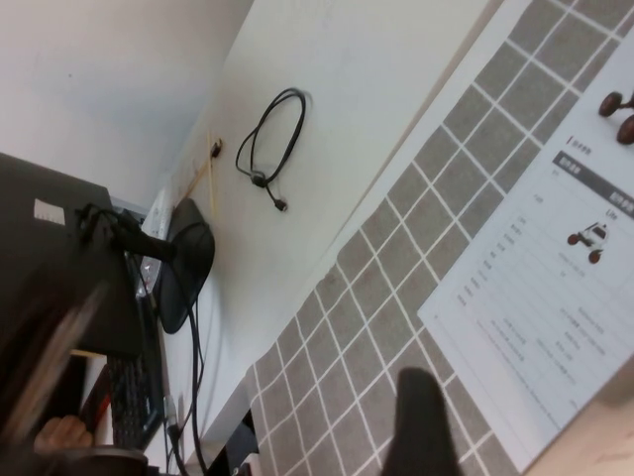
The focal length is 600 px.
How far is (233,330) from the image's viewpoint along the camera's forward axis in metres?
0.740

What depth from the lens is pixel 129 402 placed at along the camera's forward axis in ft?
3.114

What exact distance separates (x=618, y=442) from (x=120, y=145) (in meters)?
1.234

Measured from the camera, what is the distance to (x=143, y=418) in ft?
2.870

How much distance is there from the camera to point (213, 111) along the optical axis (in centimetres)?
108.7

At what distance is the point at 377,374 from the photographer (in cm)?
47.9

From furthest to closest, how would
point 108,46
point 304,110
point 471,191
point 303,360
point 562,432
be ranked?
1. point 108,46
2. point 304,110
3. point 303,360
4. point 471,191
5. point 562,432

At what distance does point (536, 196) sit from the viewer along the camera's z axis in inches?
15.22

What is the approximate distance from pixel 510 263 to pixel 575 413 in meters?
0.106

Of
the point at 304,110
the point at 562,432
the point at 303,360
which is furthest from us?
the point at 304,110

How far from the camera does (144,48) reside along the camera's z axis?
47.72 inches

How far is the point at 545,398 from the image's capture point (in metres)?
0.333

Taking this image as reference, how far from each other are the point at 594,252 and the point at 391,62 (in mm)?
346

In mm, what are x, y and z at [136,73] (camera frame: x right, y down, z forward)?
(-367, -363, 1241)

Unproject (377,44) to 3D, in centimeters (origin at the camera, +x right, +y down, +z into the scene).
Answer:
(6.7, -22.1, 64.5)

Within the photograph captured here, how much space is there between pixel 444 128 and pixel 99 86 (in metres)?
0.953

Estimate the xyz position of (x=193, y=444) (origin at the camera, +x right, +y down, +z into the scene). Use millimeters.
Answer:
(-149, 237, 742)

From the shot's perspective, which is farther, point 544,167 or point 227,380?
point 227,380

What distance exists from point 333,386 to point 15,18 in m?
0.984

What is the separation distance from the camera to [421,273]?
46.6cm

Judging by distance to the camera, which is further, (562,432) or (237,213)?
(237,213)

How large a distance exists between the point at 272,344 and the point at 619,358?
0.396 meters

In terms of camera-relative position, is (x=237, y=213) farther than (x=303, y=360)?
Yes
